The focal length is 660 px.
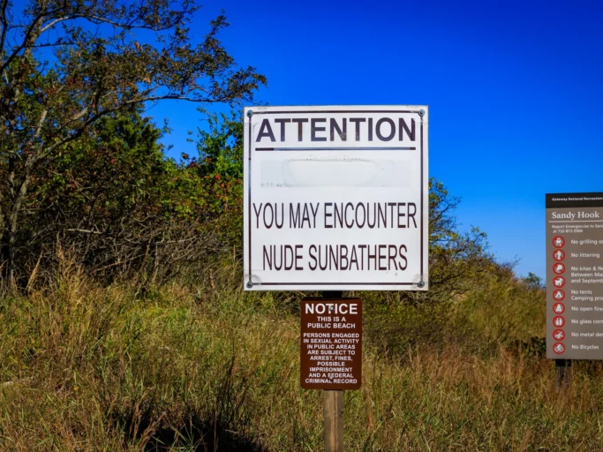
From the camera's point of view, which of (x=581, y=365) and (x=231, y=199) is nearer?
(x=581, y=365)

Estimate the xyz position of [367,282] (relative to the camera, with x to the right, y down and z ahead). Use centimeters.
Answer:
(35, 30, 350)

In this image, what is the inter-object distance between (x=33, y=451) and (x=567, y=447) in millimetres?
3614

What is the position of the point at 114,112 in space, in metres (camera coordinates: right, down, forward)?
(-2.80, -1.70, 9.92)

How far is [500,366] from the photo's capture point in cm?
733

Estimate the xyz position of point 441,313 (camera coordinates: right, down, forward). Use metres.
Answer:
(2.55, 1.60, 11.99)

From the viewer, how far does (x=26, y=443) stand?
4.04 m

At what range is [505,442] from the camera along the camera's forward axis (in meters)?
4.54

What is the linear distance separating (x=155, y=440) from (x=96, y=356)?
1609mm

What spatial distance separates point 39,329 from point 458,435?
3.84 metres

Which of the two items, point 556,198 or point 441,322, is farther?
point 441,322

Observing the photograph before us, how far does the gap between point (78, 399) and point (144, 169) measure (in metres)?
5.20

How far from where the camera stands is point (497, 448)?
4.49m

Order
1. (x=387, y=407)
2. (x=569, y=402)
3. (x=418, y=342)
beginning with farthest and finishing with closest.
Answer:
(x=418, y=342) > (x=569, y=402) > (x=387, y=407)

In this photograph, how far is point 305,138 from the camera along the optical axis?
359cm

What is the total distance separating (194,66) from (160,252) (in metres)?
2.71

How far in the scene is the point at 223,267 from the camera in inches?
390

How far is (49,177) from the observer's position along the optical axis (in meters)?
9.83

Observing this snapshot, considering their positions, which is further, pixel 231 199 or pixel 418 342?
pixel 231 199

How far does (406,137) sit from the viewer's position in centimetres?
355

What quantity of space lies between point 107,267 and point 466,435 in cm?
579

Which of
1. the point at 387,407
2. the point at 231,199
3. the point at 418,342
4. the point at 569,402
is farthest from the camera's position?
the point at 231,199

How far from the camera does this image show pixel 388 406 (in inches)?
201
